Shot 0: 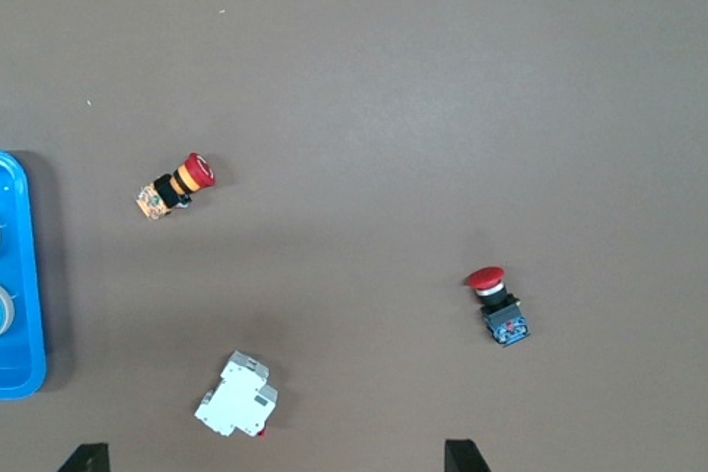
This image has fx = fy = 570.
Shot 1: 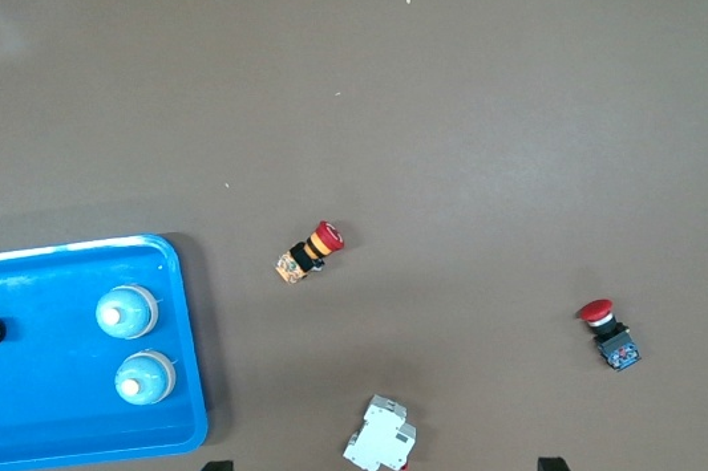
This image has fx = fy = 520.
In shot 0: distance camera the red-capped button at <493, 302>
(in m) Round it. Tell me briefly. The red-capped button at <493, 302> sits about 0.58 meters away.
